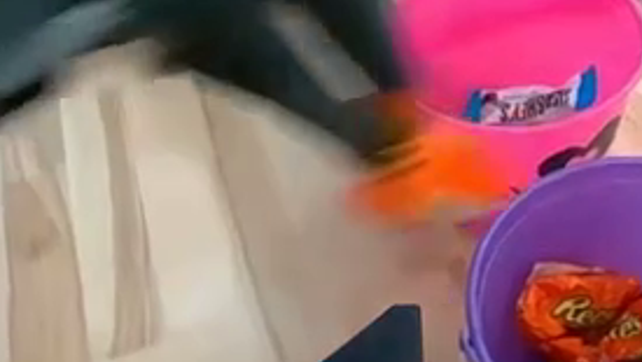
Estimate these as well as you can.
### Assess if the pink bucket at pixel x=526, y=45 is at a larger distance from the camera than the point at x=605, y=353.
yes

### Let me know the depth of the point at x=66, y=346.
47.3 cm

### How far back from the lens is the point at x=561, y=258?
36.1 cm

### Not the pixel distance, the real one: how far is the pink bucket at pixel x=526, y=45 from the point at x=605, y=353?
21.7 cm

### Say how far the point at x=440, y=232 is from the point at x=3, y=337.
26.3 cm

